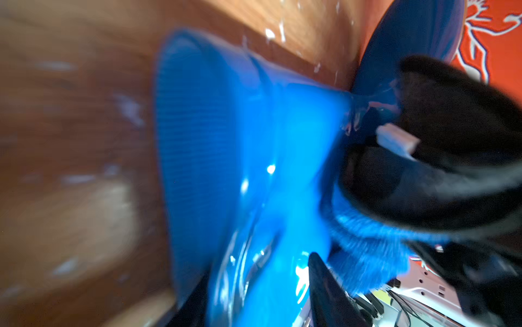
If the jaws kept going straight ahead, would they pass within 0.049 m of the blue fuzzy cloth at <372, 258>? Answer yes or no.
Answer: No.
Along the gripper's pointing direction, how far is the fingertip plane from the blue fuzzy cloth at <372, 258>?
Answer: About 2.5 cm, forward only.
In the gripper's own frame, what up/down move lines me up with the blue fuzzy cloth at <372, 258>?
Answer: Move the gripper 3.2 cm down.
